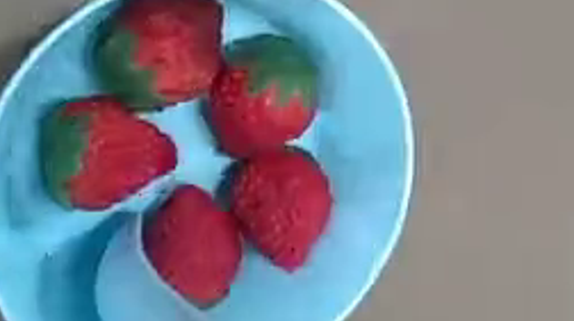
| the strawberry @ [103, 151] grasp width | 1.2 inches |
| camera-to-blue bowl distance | 9.4 inches |
